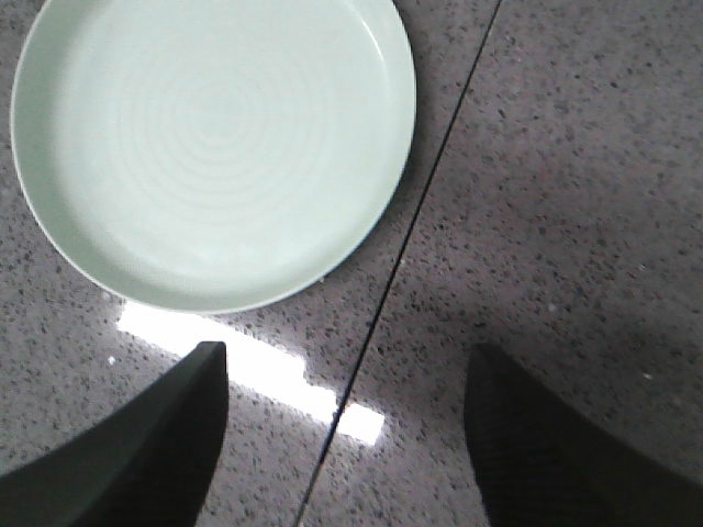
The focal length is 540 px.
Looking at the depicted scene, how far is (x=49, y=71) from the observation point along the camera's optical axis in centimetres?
26.5

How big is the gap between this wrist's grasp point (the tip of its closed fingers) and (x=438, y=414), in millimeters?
125

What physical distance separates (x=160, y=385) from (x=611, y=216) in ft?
0.678

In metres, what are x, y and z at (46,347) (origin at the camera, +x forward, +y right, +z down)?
(0.261, -0.144, 0.048)

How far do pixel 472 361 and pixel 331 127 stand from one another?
162mm

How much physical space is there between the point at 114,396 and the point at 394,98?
18.8 centimetres

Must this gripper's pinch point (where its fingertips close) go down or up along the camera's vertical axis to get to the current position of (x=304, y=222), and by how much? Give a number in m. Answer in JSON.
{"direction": "up", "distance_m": 0.041}

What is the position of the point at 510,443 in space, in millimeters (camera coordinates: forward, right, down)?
(93, 27, 34)

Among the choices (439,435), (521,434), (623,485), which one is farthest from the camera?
(439,435)

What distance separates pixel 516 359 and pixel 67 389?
0.672ft

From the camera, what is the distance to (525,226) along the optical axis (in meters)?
0.240

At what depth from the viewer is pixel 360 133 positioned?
249 millimetres

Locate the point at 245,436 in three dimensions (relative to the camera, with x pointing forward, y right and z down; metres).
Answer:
(0.241, -0.046, 0.084)

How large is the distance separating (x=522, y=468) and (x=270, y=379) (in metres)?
0.169

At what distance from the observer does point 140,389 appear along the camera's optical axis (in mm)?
251

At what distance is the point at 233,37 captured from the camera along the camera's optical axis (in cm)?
26.5

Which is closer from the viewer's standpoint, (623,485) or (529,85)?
(623,485)

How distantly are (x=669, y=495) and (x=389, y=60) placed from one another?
21.6 cm

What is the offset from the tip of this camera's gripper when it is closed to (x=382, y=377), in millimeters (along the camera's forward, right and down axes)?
(117, 14, 27)

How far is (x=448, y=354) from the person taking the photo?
0.235 meters

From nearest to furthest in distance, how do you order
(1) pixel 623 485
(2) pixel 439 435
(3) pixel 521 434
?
(1) pixel 623 485 < (3) pixel 521 434 < (2) pixel 439 435

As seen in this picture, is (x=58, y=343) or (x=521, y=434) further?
(x=58, y=343)

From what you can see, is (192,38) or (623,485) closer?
(623,485)

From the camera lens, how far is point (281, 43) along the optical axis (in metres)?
0.261

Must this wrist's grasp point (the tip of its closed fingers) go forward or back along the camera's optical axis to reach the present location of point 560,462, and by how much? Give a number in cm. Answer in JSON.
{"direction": "back", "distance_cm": 4.6}

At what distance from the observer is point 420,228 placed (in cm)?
24.5

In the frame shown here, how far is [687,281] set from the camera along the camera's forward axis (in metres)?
0.229
